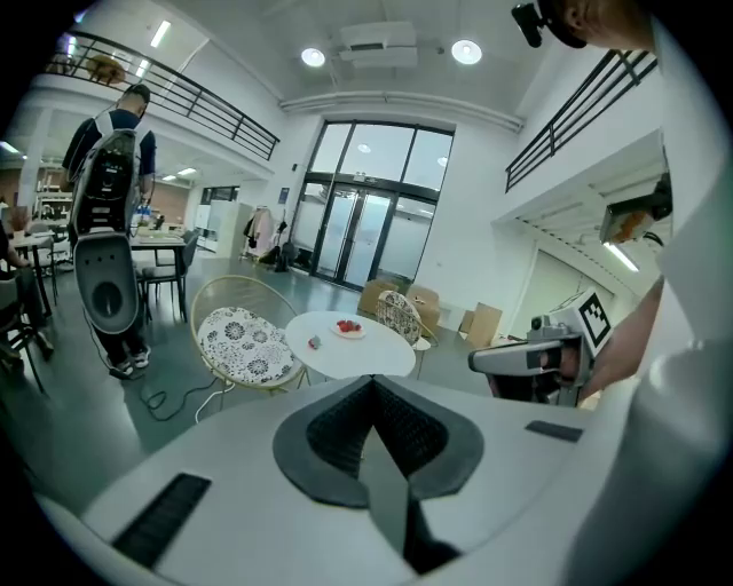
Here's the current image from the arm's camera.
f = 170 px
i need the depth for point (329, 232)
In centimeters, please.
around 414 cm
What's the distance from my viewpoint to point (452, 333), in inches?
around 129 in
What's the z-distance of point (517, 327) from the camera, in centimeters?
around 313 cm
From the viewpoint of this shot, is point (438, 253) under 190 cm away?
no
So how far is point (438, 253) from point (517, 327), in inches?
around 97 in
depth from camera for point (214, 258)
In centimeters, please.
around 344 cm
